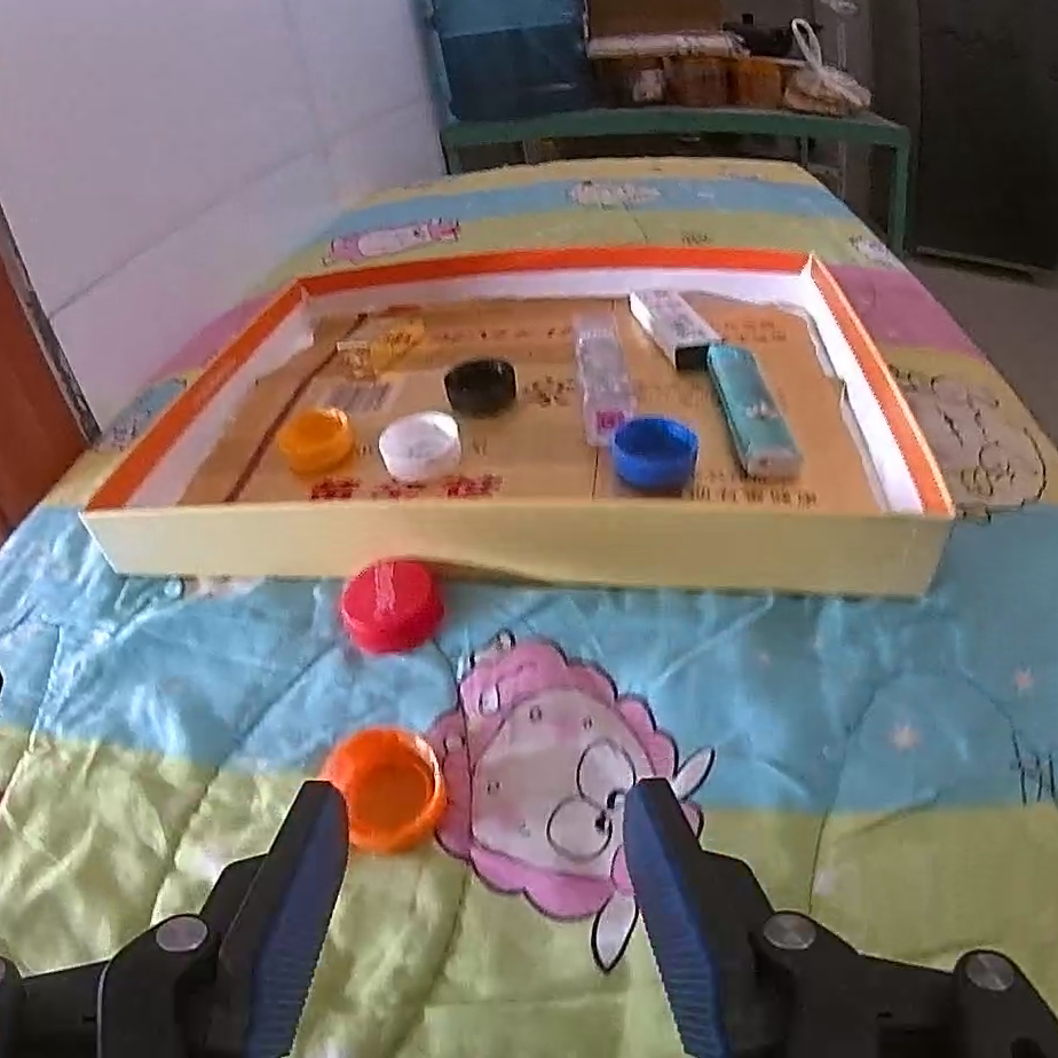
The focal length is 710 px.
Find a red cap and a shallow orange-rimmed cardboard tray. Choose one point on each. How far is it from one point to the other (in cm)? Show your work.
Red cap: pixel (393, 607), depth ~ 20.5 cm
Shallow orange-rimmed cardboard tray: pixel (341, 520), depth ~ 21.2 cm
Offset in the image plane ~ 3.2 cm
Depth offset = 21.2 - 20.5 = 0.7 cm
Distance = sqrt(offset in the image plane**2 + depth offset**2) = sqrt(3.2**2 + 0.7**2) = 3.3 cm
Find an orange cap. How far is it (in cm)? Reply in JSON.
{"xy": [386, 773], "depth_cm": 17.2}
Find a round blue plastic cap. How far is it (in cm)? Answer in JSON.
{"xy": [654, 452], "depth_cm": 24.8}
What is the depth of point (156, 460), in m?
0.276
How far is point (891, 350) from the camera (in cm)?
29.8
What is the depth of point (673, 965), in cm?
8.6
